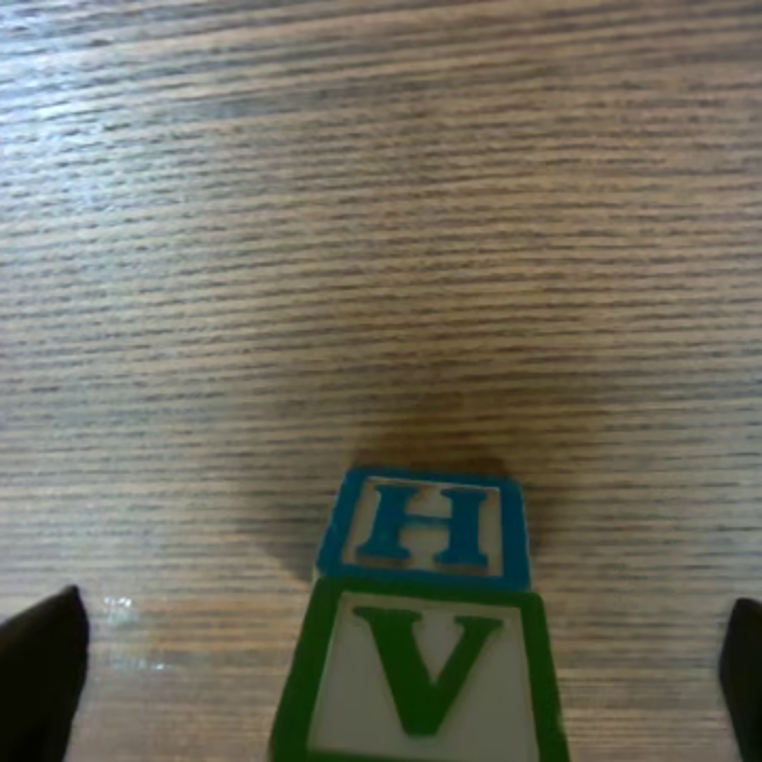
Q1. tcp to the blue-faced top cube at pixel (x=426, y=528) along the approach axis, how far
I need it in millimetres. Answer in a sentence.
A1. In the gripper's forward direction, the gap from the tips to the blue-faced top cube at pixel (x=426, y=528) measures 11 mm.

